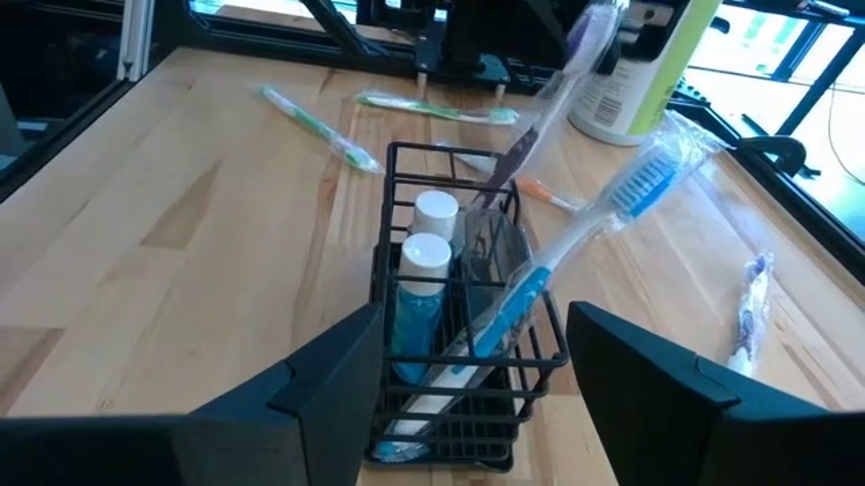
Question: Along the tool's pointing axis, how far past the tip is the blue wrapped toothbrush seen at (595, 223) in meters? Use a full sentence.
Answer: To be level with the blue wrapped toothbrush seen at (595, 223), the gripper must still advance 0.067 metres.

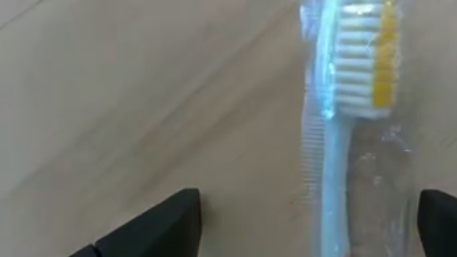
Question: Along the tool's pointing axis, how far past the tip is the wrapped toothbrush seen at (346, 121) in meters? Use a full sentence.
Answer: To be level with the wrapped toothbrush seen at (346, 121), the gripper must still advance 0.005 metres.

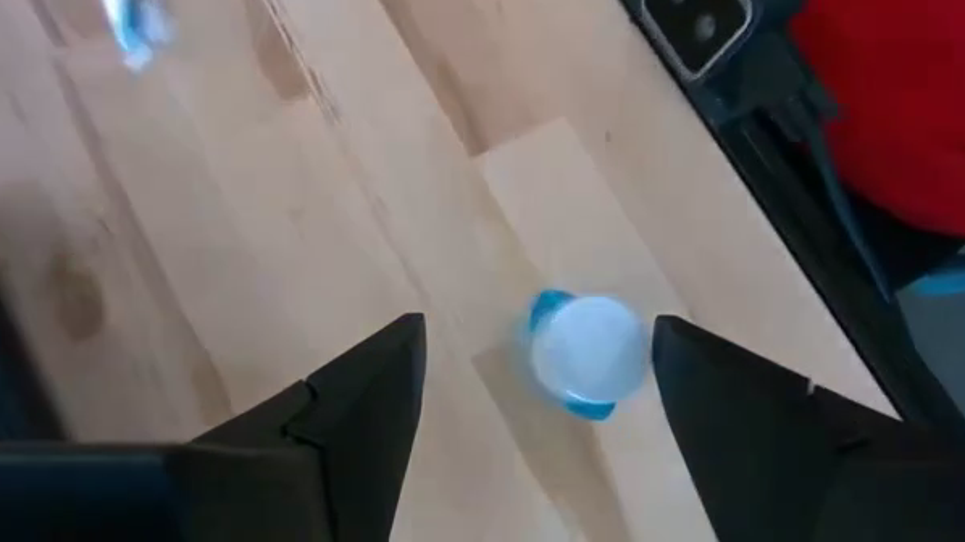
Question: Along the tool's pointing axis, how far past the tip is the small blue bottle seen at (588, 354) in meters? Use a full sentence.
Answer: To be level with the small blue bottle seen at (588, 354), the gripper must still advance 0.009 metres.

